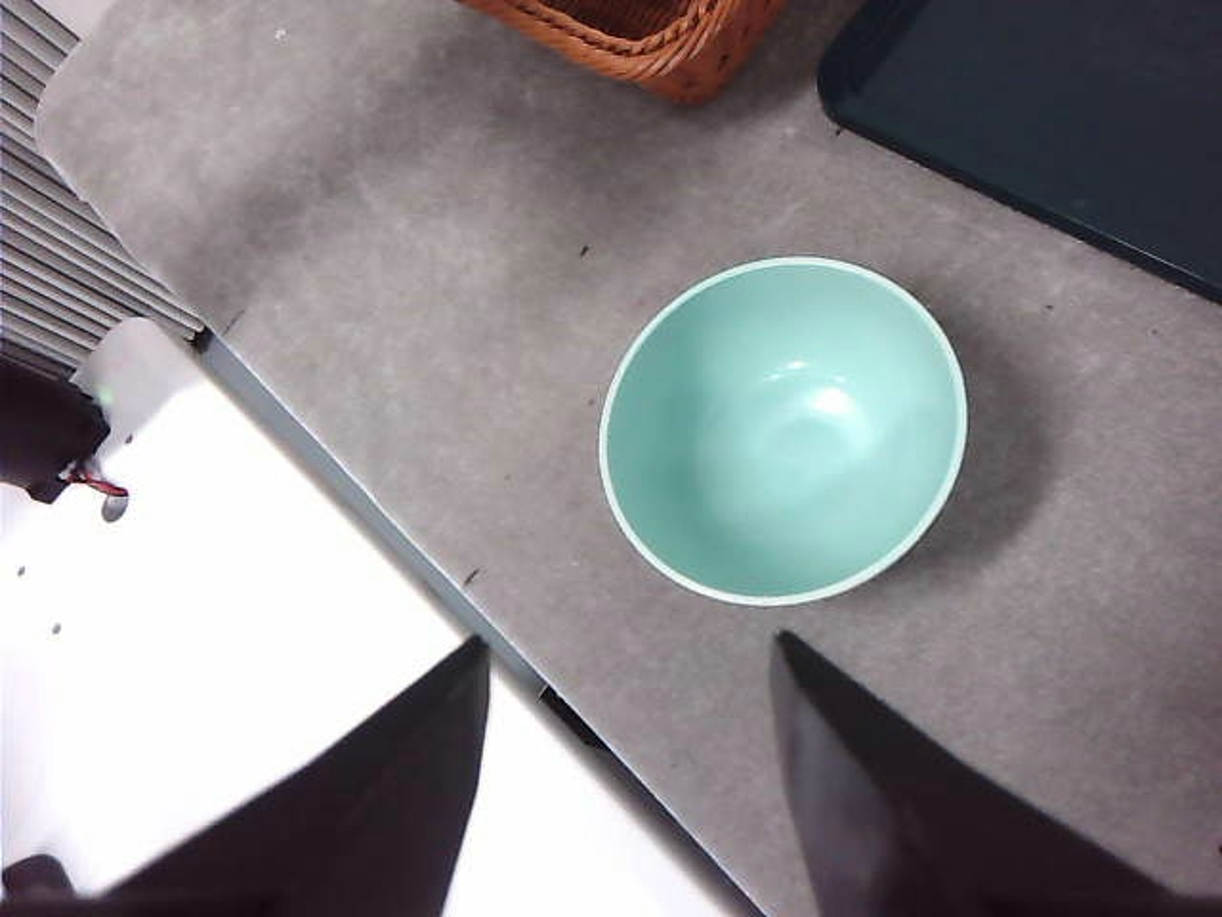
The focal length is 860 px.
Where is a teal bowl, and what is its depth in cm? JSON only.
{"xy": [783, 434], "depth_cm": 33.3}
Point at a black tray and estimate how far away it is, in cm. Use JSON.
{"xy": [1075, 109], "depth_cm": 32.8}
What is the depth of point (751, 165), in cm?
38.1
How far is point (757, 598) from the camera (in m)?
0.271
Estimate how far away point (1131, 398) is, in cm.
29.3
